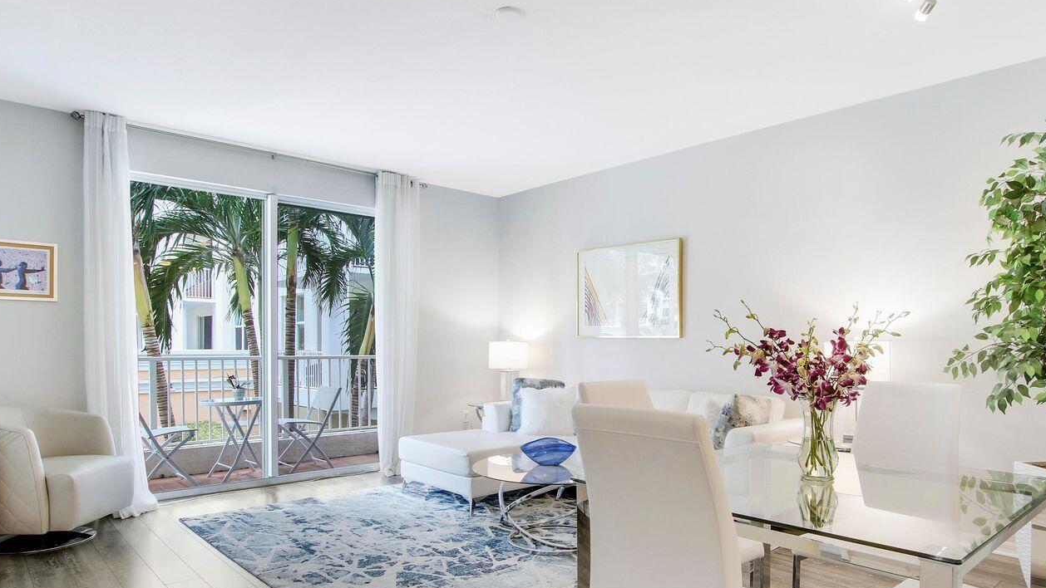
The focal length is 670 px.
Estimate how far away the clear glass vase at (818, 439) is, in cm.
210.7
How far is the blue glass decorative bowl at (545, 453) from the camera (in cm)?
393.4
